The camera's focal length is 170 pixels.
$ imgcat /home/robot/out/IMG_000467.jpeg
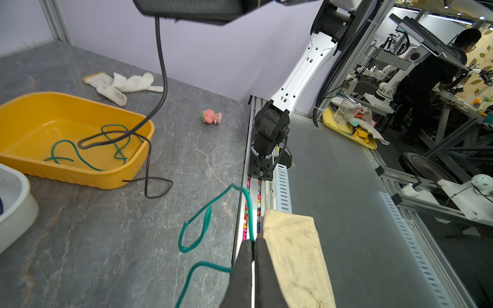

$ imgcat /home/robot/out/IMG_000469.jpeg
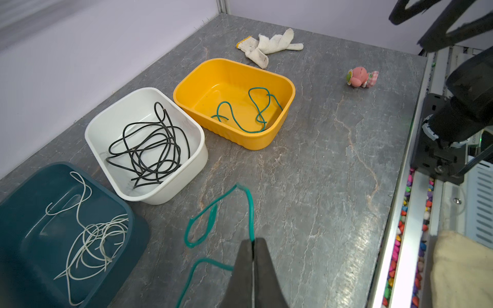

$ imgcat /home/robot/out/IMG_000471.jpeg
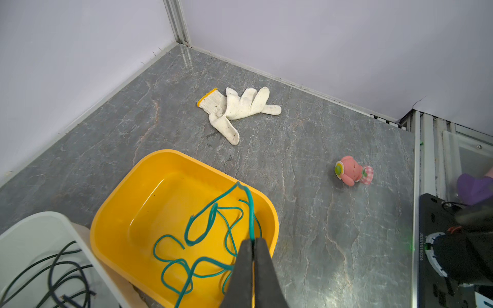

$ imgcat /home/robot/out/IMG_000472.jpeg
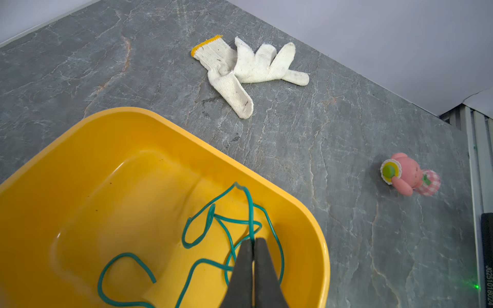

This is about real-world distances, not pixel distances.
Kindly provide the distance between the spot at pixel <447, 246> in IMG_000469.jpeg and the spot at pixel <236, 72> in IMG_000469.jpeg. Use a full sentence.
A string stretched from the spot at pixel <447, 246> in IMG_000469.jpeg to the spot at pixel <236, 72> in IMG_000469.jpeg would measure 46 cm.

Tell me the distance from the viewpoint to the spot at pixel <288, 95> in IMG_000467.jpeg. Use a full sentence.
The spot at pixel <288, 95> in IMG_000467.jpeg lies at roughly 41 cm from the camera.

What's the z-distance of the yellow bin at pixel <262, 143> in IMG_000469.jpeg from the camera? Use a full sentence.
The distance between the lens and the yellow bin at pixel <262, 143> in IMG_000469.jpeg is 32 cm.

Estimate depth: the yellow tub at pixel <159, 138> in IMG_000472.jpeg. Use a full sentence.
The distance from the camera to the yellow tub at pixel <159, 138> in IMG_000472.jpeg comes out to 19 cm.

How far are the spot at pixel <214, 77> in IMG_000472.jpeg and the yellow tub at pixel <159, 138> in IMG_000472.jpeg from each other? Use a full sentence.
A string stretched from the spot at pixel <214, 77> in IMG_000472.jpeg to the yellow tub at pixel <159, 138> in IMG_000472.jpeg would measure 13 cm.

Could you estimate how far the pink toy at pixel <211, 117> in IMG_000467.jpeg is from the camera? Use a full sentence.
Looking through the camera, the pink toy at pixel <211, 117> in IMG_000467.jpeg is about 52 cm away.

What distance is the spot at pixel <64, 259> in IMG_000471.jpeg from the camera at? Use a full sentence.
The spot at pixel <64, 259> in IMG_000471.jpeg has a depth from the camera of 27 cm.

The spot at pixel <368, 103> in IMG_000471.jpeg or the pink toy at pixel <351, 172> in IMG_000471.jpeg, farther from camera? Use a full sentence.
Given the spot at pixel <368, 103> in IMG_000471.jpeg and the pink toy at pixel <351, 172> in IMG_000471.jpeg, the farther one from the lens is the spot at pixel <368, 103> in IMG_000471.jpeg.

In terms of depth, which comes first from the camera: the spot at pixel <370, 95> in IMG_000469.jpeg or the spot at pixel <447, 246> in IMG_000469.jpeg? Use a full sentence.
Comparing how far the spot at pixel <370, 95> in IMG_000469.jpeg and the spot at pixel <447, 246> in IMG_000469.jpeg are from the camera, the nearer is the spot at pixel <447, 246> in IMG_000469.jpeg.

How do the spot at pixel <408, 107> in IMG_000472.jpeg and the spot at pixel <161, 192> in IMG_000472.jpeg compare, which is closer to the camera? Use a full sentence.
In the comparison between the spot at pixel <408, 107> in IMG_000472.jpeg and the spot at pixel <161, 192> in IMG_000472.jpeg, the closer to the camera is the spot at pixel <161, 192> in IMG_000472.jpeg.

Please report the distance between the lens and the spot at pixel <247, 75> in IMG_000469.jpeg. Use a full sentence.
The spot at pixel <247, 75> in IMG_000469.jpeg lies at roughly 41 cm from the camera.

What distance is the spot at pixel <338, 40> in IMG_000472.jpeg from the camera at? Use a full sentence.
The depth of the spot at pixel <338, 40> in IMG_000472.jpeg is 38 cm.

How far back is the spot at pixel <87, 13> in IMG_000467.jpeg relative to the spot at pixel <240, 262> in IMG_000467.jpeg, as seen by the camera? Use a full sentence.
The depth of the spot at pixel <87, 13> in IMG_000467.jpeg exceeds that of the spot at pixel <240, 262> in IMG_000467.jpeg by 51 cm.

